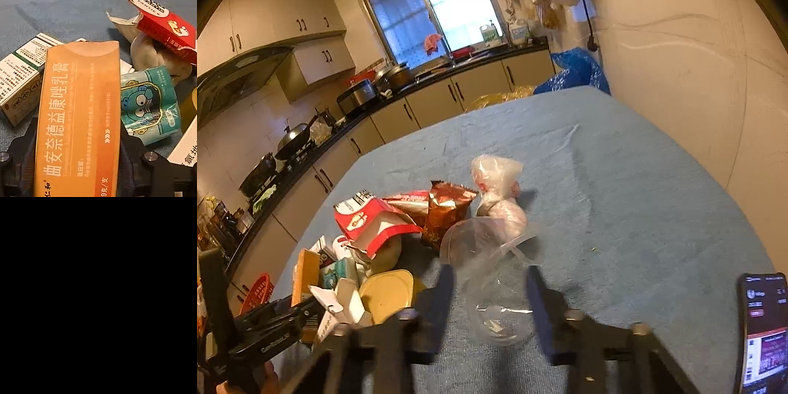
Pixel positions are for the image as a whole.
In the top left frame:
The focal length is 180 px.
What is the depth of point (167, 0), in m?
0.336
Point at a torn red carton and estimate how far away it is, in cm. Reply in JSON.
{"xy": [169, 33], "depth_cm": 13.0}
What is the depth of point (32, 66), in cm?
13.3
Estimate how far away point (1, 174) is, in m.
0.064
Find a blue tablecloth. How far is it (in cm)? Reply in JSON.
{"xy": [20, 4], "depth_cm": 27.6}
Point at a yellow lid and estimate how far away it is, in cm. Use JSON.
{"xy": [195, 100], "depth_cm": 12.6}
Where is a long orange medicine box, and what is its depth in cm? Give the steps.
Pixel: (78, 129)
Opposite edges: (37, 125), (120, 130)
Size in the image = sqrt((120 - 37)^2 + (130 - 125)^2) = 83 px
Actual size: about 4.5 cm
Distance from the camera = focal length * actual size / size in the image = 180 * 4.5 / 83 = 9.8 cm
